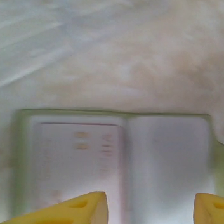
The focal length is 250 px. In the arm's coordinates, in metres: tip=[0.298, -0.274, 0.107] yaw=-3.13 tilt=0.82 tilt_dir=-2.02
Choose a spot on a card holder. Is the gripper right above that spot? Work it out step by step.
Card holder: pixel (165, 169)
Spot straight below the gripper: (93, 192)
Error right in the picture ≈ 0.051 m
Error up in the picture ≈ 0.016 m
Picture right, in the arm's axes = (cos(yaw), sin(yaw)) = (cos(-3.13), sin(-3.13)) = (-1.000, -0.012)
Picture up, in the arm's axes = (-sin(yaw), cos(yaw)) = (0.012, -1.000)
Move = error right · picture right + error up · picture up = 0.051 · (-1.000, -0.012) + 0.016 · (0.012, -1.000) = (-0.051, -0.017) m
Target = tip + move = (0.298, -0.274) + (-0.051, -0.017) = (0.247, -0.291) m
Distance to move = √((-0.051)² + (-0.017)²) = 0.054 m
Lined up (within 0.02 m)? 0.054 ≥ 0.02, so no
